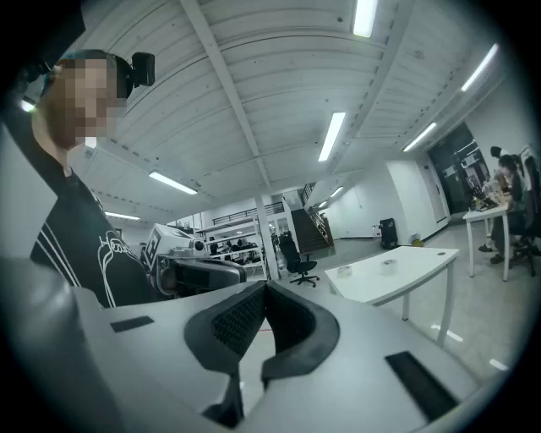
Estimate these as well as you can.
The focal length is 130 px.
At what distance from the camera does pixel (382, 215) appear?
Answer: 2.79 m.
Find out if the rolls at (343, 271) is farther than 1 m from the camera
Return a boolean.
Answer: False
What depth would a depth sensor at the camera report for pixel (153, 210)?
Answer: 3.05 m.
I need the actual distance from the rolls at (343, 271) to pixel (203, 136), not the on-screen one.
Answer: 2.20 m.
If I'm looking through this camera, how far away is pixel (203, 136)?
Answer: 1.51 m.
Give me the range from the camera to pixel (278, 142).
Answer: 2.00 m.
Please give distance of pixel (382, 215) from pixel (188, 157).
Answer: 4.61 m.
